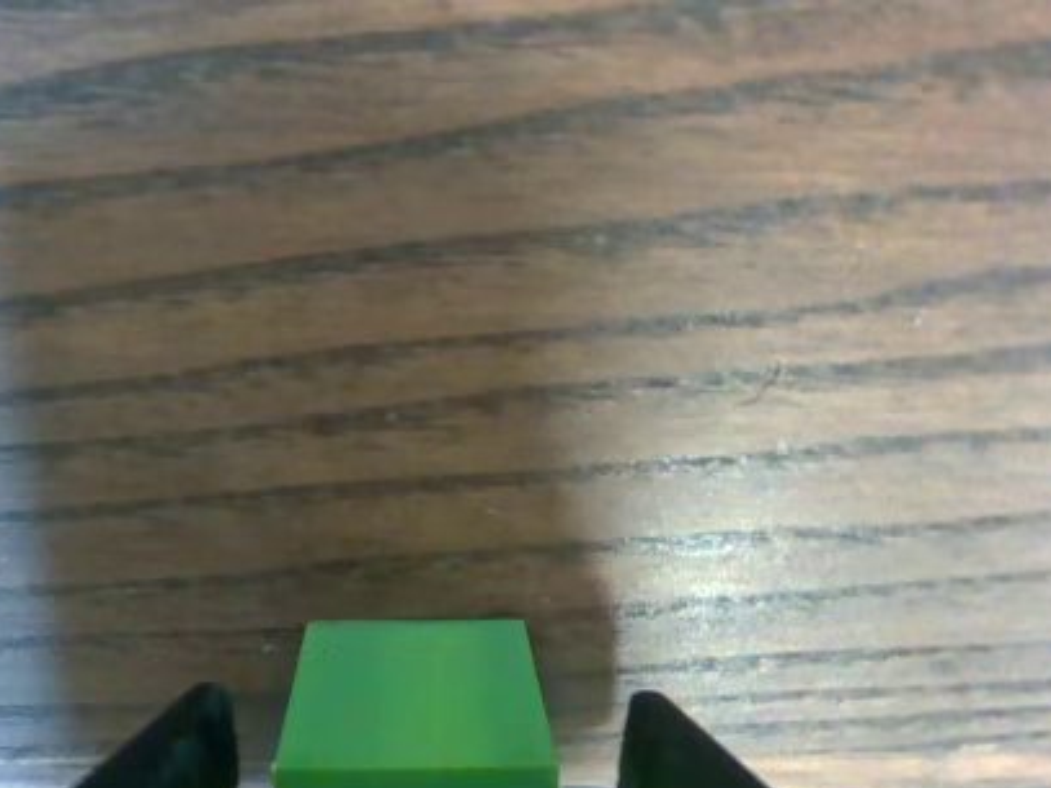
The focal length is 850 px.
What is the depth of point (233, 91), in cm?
8.7
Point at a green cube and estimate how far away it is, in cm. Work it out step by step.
Pixel: (414, 771)
Edge pixels: (275, 775), (559, 775)
Size in the image = 559 - 275 = 284 px
True size ~ 2.6 cm
Depth = focal length * true size / size in the image = 850 * 2.6 / 284 = 7.8 cm
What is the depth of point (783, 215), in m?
0.092
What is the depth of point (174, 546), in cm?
10.1
